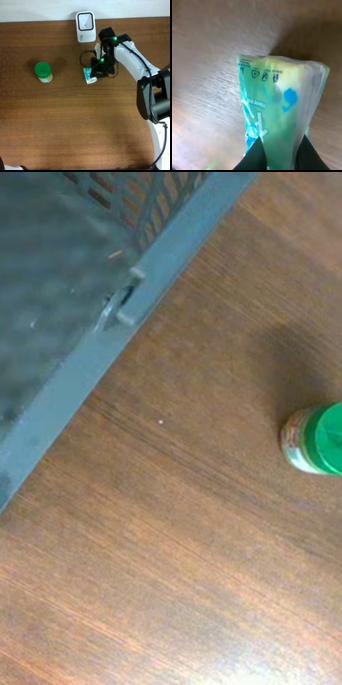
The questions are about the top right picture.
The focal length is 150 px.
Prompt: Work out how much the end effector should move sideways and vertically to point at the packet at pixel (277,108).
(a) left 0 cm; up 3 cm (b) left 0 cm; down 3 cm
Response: (a)

